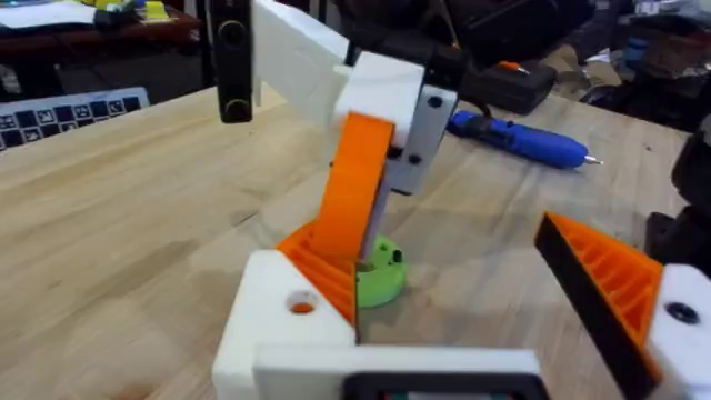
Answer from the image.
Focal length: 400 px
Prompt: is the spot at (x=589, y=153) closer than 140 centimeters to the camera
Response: Yes.

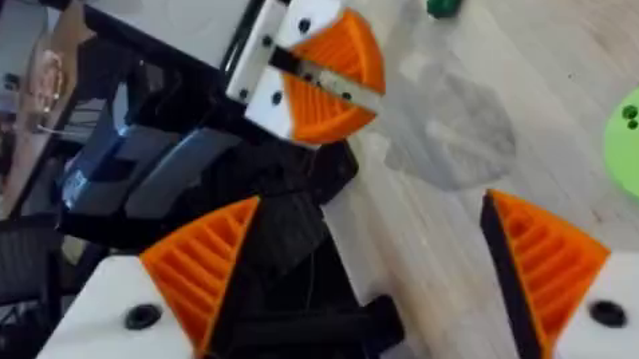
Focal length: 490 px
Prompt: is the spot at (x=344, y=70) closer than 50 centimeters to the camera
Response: Yes.

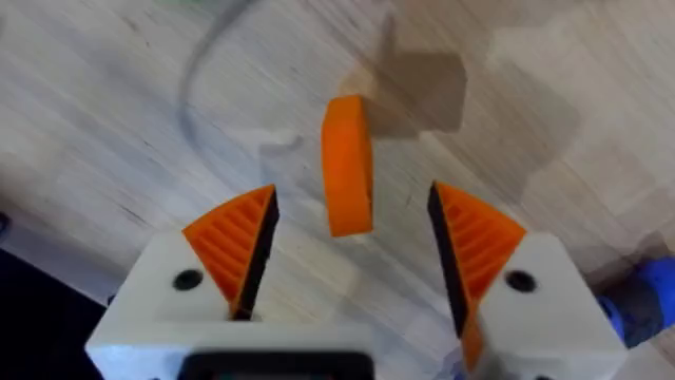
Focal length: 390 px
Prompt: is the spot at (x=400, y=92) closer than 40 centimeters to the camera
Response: Yes.

